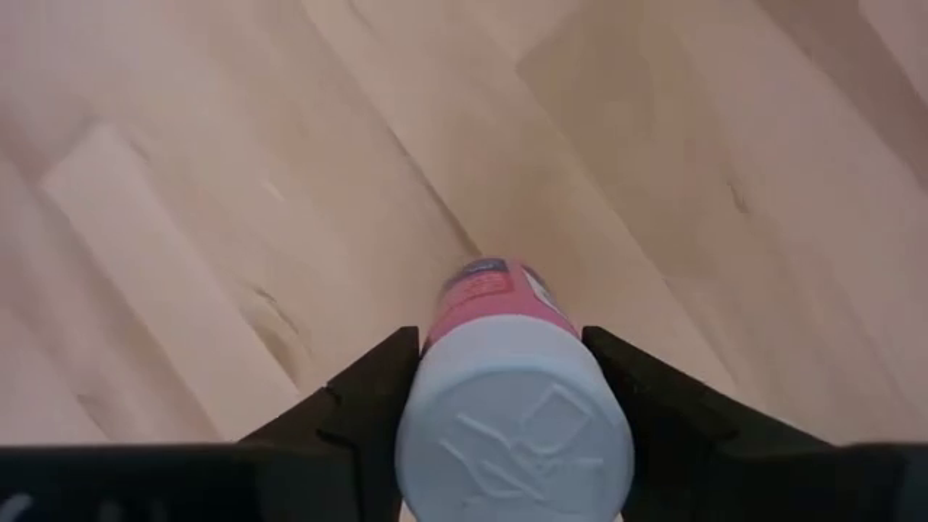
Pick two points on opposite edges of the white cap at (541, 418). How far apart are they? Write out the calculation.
Actual span ≈ 3.5 cm
Opposite edges: (403, 418), (624, 418)
Span in pixels = 624 − 403 = 221 px
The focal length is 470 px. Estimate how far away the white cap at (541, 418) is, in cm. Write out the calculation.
Distance from the camera = focal length × actual span / span in pixels = 470 × 3.5 / 221 = 7.4 cm
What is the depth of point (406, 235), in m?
0.18
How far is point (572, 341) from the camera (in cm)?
8.2
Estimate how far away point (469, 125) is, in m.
0.17
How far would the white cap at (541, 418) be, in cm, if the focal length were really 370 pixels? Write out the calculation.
Distance from the camera = focal length × actual span / span in pixels = 370 × 3.5 / 221 = 5.9 cm
